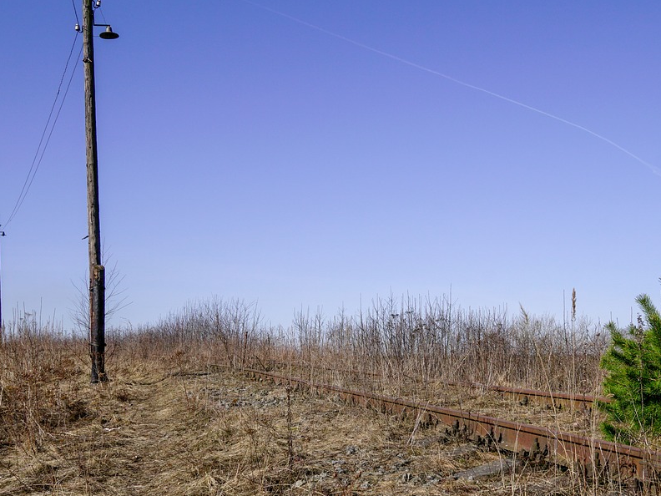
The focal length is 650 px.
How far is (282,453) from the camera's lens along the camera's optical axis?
6.02 m

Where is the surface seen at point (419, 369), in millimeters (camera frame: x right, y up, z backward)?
(1552, -2119, -11121)

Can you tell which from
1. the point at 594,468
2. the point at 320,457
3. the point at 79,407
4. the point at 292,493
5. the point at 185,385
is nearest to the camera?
the point at 594,468

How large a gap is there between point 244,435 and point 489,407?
363 centimetres

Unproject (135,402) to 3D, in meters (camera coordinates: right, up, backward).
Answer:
(-3.43, -2.75, -11.89)

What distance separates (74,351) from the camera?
19.2 metres

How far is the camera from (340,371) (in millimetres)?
11782

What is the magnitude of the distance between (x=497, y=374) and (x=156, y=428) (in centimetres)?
666

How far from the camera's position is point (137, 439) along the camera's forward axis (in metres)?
8.15

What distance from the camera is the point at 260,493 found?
4.67 meters

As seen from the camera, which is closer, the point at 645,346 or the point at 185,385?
the point at 645,346

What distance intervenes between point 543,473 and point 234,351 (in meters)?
13.1

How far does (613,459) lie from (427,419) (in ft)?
9.46

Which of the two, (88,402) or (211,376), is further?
(211,376)

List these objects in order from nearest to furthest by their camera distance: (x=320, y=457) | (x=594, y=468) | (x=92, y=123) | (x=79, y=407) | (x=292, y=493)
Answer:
(x=594, y=468) < (x=292, y=493) < (x=320, y=457) < (x=79, y=407) < (x=92, y=123)

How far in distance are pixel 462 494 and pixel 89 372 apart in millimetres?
13537

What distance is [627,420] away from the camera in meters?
5.58

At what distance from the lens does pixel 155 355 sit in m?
22.8

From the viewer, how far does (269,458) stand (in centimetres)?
580

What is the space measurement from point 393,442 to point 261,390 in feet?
17.6

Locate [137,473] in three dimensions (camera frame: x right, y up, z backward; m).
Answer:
(-1.82, -2.15, -6.35)

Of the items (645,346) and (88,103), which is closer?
(645,346)

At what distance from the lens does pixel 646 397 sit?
5394 millimetres
